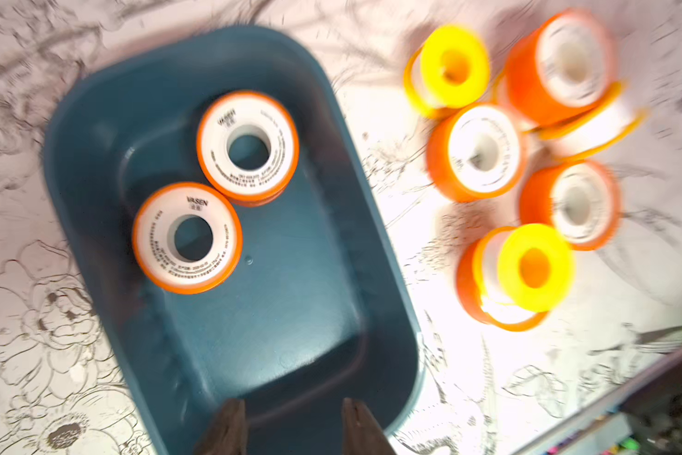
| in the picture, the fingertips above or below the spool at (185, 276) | below |
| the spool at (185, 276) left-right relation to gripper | left |
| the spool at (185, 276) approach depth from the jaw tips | 0.113 m |
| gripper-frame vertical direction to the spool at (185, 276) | down |
